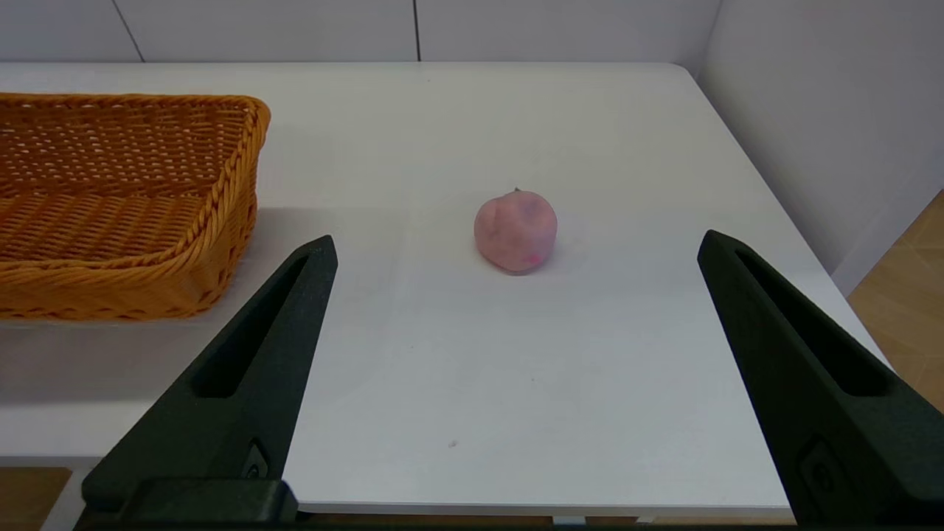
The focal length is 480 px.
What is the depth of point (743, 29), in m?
0.58
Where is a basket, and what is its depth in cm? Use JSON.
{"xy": [125, 199], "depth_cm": 44.8}
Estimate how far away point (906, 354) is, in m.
1.20
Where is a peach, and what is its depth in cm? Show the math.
Position in the image: (514, 231)
Edge pixels: (507, 273), (523, 191)
Apparent size = sqrt((523 - 507)**2 + (273 - 191)**2) = 84 px
Physical size ~ 6.7 cm
Distance from the camera = focal length * physical size / apparent size = 480 * 6.7 / 84 = 38.3 cm
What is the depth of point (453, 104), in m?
0.61
